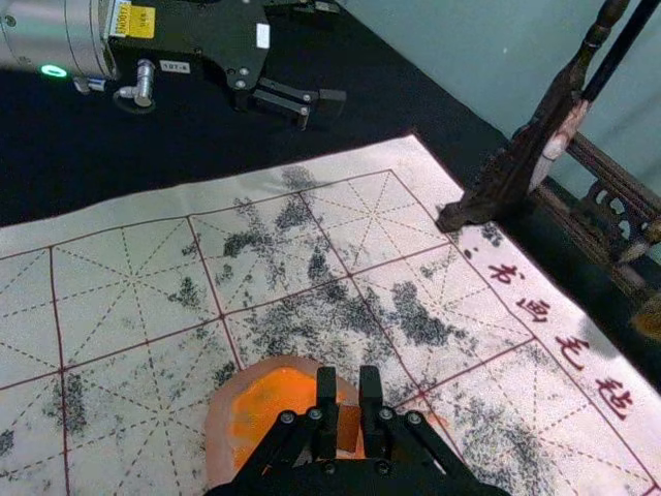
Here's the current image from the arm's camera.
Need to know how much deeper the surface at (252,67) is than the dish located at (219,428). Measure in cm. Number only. 3.4
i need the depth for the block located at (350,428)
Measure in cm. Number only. 14.6
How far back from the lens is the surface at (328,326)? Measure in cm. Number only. 28.1
